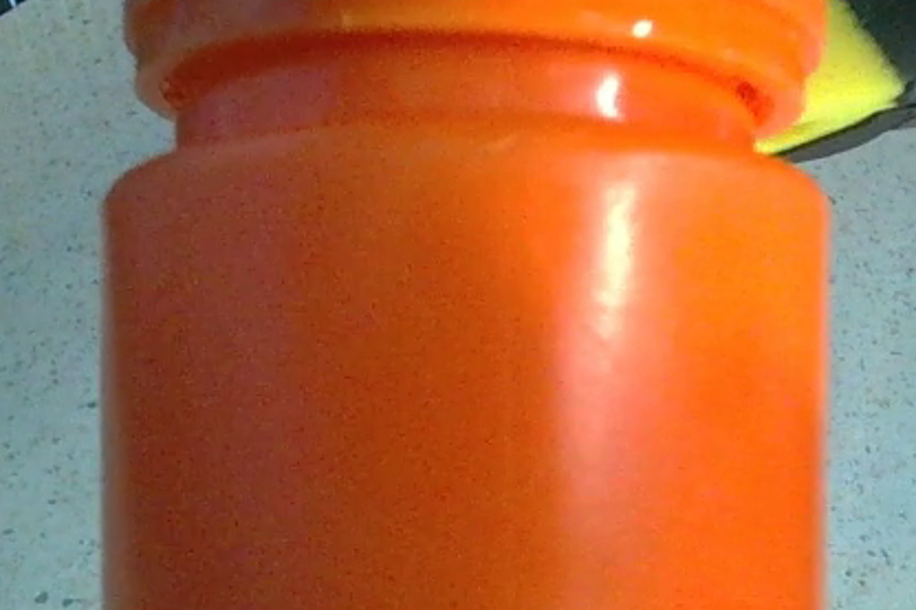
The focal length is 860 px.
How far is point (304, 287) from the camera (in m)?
0.048
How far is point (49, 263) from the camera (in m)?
0.379
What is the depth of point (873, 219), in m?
0.448
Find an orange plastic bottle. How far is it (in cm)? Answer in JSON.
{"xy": [465, 280], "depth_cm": 4.7}
